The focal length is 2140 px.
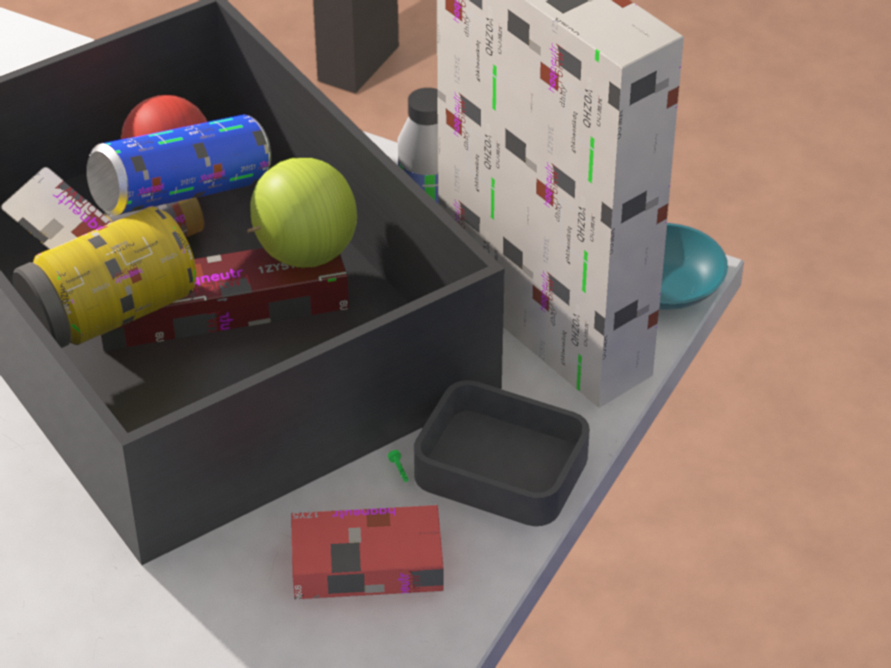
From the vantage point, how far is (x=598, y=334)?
1514 mm

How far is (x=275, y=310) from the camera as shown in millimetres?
1615

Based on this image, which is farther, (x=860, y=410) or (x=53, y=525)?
(x=860, y=410)

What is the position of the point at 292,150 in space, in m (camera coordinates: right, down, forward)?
(-0.122, -0.147, 1.712)

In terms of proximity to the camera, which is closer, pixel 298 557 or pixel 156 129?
pixel 298 557

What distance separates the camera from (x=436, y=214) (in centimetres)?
153.3

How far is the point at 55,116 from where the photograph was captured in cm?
169.8

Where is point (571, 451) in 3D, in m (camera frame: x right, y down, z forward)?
(0.090, 0.084, 1.526)

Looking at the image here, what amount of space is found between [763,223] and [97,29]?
1108mm

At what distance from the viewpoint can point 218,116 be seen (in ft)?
5.90

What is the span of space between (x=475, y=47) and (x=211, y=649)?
0.45 metres

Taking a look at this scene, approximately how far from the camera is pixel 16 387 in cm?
156.0

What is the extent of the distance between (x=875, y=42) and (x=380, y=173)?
1.94 m

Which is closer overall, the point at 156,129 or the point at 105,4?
the point at 156,129

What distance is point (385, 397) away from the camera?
150.0cm

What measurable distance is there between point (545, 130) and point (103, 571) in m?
0.42

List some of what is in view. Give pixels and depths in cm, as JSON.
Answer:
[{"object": "card", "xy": [53, 210], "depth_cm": 162.1}]

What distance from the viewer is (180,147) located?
1.57 m
